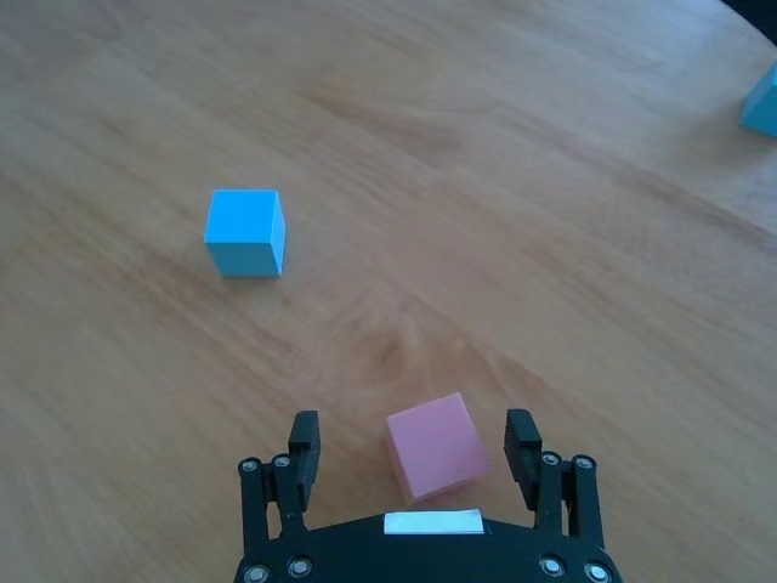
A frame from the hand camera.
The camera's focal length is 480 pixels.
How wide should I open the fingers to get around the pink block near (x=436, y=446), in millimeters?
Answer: That'd be about 31 mm.
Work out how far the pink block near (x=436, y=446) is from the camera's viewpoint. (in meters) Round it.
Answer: 0.17 m, roughly.
